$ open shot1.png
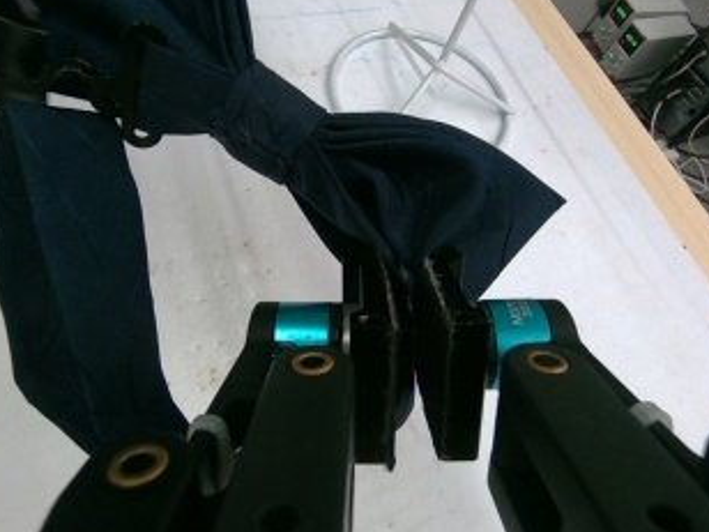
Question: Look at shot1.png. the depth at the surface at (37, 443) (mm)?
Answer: ~219mm.

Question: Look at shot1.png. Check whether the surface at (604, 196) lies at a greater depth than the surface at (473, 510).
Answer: Yes.

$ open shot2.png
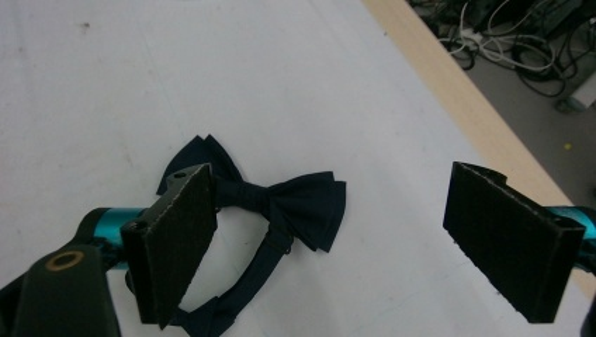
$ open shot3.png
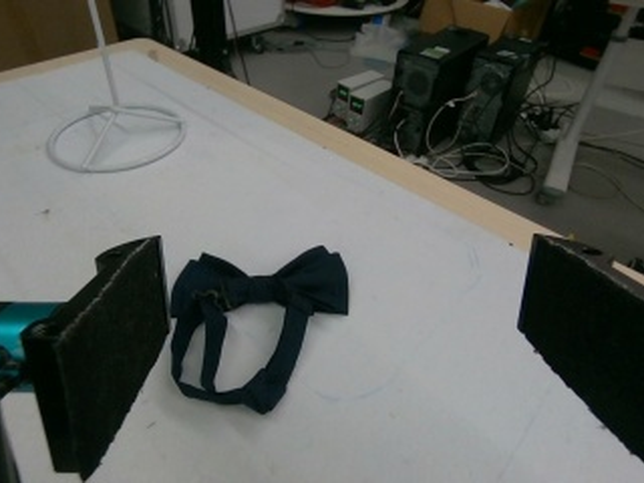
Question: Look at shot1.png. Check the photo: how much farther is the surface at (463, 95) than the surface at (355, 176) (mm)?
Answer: ~284mm.

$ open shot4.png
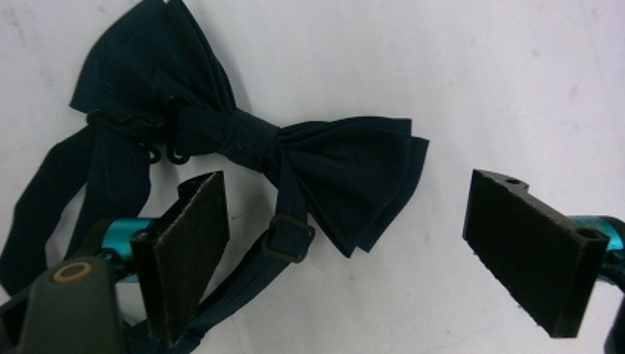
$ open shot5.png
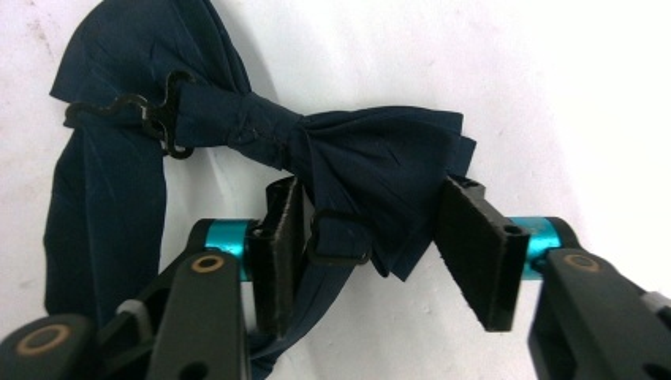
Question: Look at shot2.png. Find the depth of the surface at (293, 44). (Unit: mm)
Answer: ~273mm.

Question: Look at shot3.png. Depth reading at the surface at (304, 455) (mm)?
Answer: ~228mm.

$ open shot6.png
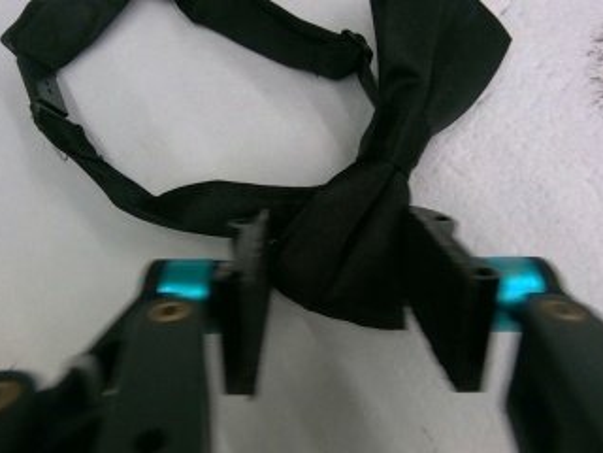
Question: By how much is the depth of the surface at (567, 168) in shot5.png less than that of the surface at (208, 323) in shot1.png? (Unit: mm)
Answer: 148mm.

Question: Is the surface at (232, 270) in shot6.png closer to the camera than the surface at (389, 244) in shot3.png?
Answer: Yes.

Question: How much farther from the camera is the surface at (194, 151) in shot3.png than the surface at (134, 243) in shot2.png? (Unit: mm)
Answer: 373mm.

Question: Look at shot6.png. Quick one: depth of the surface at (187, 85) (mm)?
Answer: ~130mm.

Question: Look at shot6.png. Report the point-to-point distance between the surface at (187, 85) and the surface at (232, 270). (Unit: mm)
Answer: ~79mm.

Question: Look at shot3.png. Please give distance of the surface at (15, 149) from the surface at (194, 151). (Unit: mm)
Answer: ~182mm.

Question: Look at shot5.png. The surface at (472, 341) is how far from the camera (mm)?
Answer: ~113mm.

